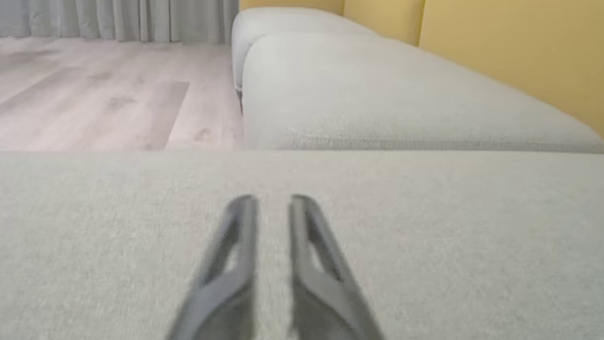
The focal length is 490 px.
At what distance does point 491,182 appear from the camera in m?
0.452

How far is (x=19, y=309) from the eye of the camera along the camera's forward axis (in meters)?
0.253

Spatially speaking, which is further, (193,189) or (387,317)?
(193,189)

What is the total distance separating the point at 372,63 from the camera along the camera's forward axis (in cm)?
107.2

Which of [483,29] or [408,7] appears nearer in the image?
[483,29]

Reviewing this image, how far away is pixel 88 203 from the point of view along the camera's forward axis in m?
0.365

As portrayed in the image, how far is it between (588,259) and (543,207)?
7.3 centimetres

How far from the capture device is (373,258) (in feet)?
1.046

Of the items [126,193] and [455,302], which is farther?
[126,193]

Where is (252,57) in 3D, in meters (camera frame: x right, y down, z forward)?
(-0.144, -0.328, 1.424)

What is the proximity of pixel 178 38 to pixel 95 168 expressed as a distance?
3391 mm

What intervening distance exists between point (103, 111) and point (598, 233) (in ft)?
5.890

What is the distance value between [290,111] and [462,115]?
26.8 centimetres

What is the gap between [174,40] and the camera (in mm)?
3603

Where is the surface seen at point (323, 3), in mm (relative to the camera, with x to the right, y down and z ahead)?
(116, -939, 2772)

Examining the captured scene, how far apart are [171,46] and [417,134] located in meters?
2.991

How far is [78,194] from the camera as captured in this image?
1.253ft

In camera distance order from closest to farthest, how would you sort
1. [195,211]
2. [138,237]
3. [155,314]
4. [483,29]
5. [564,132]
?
[155,314]
[138,237]
[195,211]
[564,132]
[483,29]

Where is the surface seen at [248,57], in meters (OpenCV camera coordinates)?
(-0.166, -0.350, 1.515)

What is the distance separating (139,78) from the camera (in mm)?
2403

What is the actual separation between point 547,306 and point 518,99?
68.8 centimetres

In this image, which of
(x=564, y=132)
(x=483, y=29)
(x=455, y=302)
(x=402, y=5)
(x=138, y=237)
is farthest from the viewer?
(x=402, y=5)

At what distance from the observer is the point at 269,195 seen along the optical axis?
0.392 m
